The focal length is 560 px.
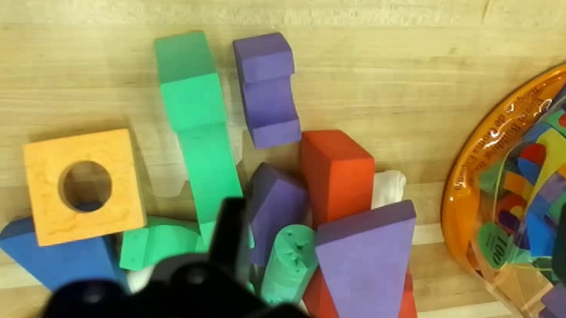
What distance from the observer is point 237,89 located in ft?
1.453

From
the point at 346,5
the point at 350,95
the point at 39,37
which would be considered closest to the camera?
the point at 39,37

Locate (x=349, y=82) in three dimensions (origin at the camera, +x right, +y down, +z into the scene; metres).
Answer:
(0.055, -0.063, 0.463)

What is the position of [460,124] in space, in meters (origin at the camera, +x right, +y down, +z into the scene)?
(0.165, -0.032, 0.516)

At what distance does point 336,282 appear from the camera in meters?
0.399

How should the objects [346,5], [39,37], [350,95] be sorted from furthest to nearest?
[350,95] > [346,5] > [39,37]

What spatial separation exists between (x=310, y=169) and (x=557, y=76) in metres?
0.243

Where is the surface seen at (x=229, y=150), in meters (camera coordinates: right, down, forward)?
(-0.040, -0.007, 0.423)

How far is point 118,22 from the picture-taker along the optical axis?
39.3 centimetres

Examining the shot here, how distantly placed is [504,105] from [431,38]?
104 mm

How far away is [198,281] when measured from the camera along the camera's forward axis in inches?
4.40

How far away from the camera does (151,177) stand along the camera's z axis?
1.530ft

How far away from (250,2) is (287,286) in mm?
217

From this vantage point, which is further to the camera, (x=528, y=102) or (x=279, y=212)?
(x=528, y=102)

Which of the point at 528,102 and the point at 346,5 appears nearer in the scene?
the point at 346,5

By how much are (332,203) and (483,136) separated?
180 millimetres

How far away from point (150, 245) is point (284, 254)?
115 millimetres

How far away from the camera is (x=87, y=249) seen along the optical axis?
1.427ft

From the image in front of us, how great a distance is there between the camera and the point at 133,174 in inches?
16.39

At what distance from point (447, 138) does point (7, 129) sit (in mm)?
369

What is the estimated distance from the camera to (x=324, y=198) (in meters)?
0.430

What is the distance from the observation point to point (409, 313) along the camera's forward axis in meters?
0.574
